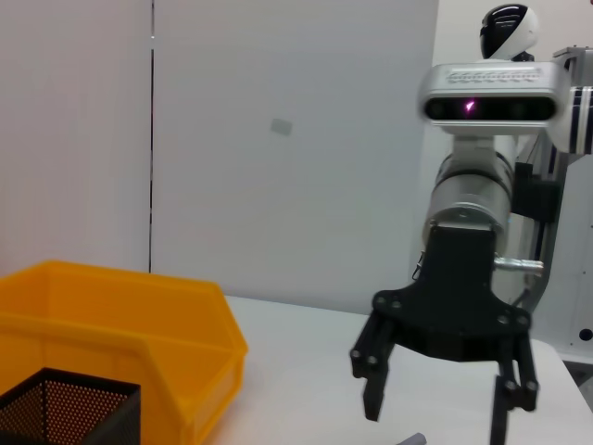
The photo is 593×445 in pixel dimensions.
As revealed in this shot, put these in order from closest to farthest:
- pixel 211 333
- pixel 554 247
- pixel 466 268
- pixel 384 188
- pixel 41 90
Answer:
pixel 466 268, pixel 211 333, pixel 41 90, pixel 384 188, pixel 554 247

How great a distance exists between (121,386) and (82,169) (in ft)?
1.328

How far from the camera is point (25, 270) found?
53.8 centimetres

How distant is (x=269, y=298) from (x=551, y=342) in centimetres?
146.0

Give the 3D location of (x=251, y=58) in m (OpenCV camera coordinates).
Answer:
(-0.055, -0.238, 0.812)

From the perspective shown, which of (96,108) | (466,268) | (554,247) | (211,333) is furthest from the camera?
(554,247)

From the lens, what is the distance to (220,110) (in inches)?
32.87

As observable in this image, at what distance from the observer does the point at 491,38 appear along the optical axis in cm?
198.0

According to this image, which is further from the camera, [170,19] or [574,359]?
[574,359]

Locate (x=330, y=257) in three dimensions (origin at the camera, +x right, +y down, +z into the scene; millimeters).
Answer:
(60, 49, 843)

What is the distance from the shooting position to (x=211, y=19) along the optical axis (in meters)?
0.813

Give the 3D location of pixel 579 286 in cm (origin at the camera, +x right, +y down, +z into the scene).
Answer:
(96.6, 20.4, 190.3)

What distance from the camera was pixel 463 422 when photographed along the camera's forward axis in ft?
1.807

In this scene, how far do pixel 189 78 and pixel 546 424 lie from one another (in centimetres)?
63.6

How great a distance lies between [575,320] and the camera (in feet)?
6.302

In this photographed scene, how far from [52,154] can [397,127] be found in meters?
0.449

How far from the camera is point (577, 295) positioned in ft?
6.261

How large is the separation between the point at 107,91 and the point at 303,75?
267 millimetres

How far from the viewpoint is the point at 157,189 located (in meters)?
0.875

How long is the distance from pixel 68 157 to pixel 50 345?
0.990 feet

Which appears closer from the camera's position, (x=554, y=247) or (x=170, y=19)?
(x=170, y=19)

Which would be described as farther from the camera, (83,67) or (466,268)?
(83,67)

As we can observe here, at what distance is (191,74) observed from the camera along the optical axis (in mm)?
833
